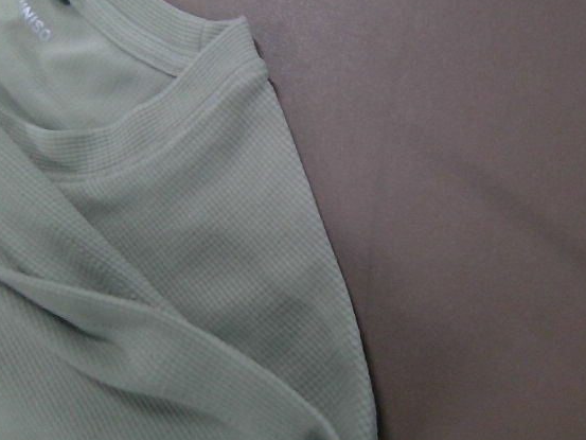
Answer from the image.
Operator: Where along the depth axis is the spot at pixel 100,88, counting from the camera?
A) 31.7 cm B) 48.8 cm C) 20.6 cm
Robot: C
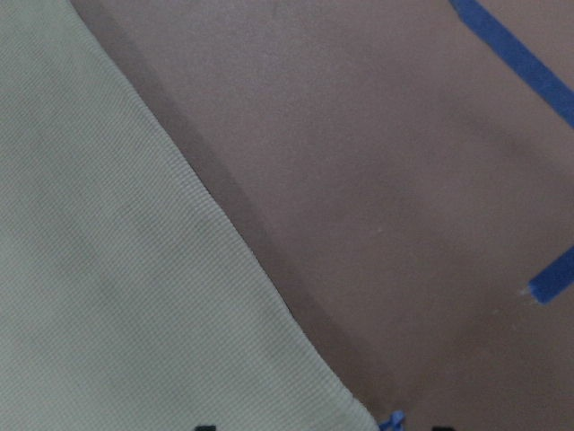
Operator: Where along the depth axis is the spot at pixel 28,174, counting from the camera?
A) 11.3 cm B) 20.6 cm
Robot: B
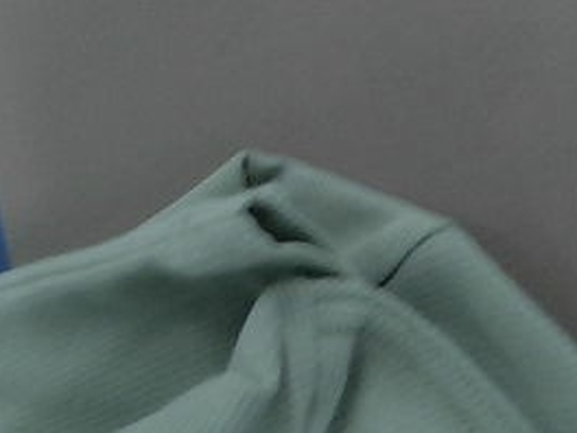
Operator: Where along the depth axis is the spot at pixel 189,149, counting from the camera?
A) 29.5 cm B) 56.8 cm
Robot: A
